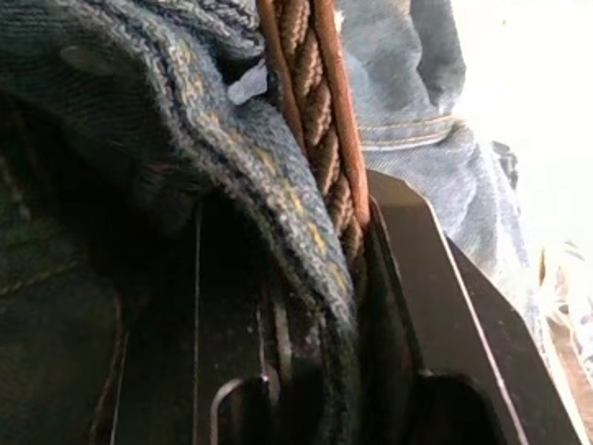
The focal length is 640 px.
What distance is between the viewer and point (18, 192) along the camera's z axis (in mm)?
96

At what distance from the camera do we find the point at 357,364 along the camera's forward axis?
6.5 centimetres

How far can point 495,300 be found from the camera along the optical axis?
0.068 meters

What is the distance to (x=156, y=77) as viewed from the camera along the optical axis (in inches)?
2.38

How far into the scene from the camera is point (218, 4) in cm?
6.8

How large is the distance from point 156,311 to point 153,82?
0.022 m

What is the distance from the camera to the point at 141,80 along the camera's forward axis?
6.6 centimetres

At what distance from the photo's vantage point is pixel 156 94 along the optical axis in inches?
2.40

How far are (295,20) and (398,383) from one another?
38mm

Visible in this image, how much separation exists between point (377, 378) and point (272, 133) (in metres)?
0.027

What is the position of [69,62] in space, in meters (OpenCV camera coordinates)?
(-0.024, -0.017, 0.067)

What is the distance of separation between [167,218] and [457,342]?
0.185ft

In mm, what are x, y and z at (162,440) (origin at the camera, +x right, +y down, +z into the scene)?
(-11, 19, 55)

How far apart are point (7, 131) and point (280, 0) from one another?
0.053 meters

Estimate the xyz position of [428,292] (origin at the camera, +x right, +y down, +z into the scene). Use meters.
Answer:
(0.013, 0.007, 0.065)

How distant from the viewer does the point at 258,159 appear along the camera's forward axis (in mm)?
63

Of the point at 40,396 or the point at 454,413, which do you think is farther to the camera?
the point at 40,396

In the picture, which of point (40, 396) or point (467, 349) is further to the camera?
point (40, 396)

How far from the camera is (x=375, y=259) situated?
2.71 inches

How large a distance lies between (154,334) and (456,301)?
0.030 meters

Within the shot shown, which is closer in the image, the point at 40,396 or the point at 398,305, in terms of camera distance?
the point at 398,305
